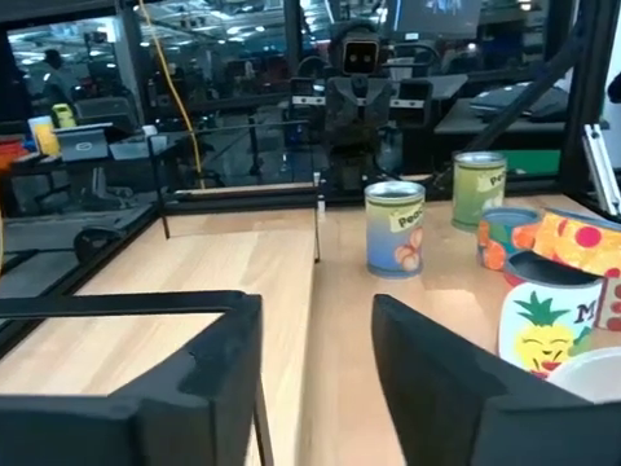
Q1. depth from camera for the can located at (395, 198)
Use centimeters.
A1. Depth: 45.1 cm.

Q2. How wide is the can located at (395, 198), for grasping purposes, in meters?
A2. The can located at (395, 198): about 0.060 m.

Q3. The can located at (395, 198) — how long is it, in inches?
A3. around 4.5 in

